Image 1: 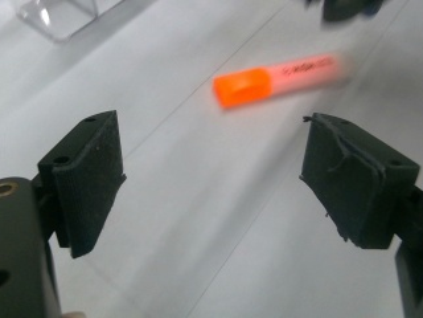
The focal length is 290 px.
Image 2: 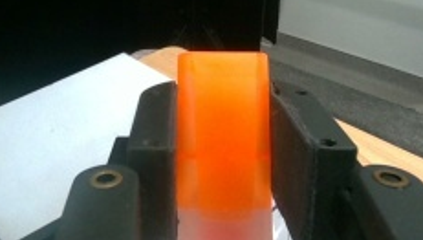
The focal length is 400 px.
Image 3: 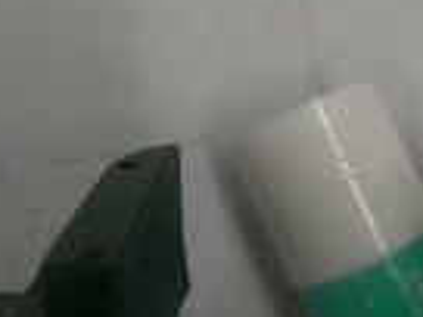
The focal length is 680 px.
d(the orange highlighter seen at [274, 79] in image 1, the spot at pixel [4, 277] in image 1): 208 mm
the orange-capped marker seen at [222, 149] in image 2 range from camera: 84 mm
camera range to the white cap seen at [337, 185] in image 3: 101 mm
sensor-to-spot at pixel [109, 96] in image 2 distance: 510 mm
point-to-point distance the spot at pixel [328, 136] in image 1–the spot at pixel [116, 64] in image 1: 194 mm
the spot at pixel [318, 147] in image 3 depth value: 102 mm
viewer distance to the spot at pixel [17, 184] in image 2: 389 mm
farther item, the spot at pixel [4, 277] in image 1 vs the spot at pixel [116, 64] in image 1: The spot at pixel [116, 64] in image 1
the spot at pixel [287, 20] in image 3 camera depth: 127 mm
